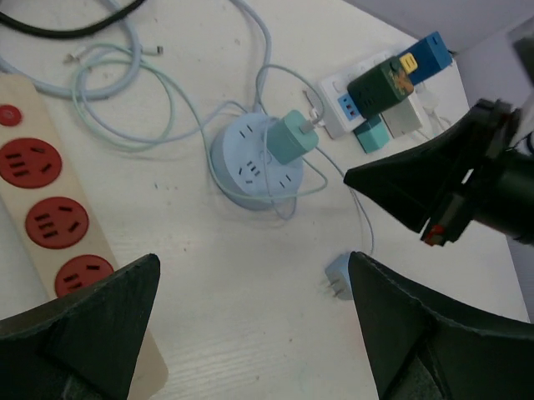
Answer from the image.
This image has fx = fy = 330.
> Reading the picture as a north-up map, is the red cube socket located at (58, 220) further north than the teal adapter located at (288, 143)?
no
> If this photo were turned upside down, would the red cube socket show up to the right or left of the green cube adapter located at (385, 85)?
right
> If the image were mirrored left-to-right, which side would the green cube adapter located at (385, 85) be on relative to the teal adapter located at (288, 143), right or left?
left
> Of the left or right border of the picture, which does the red cube socket sit nearer to?
left
> In top-left-origin pixel coordinates, would checking whether the y of the red cube socket is below the y of the green cube adapter located at (385, 85) numerically return true?
no
> Would the red cube socket need a longer hook than the teal adapter located at (288, 143) to pull it in to the camera?
no
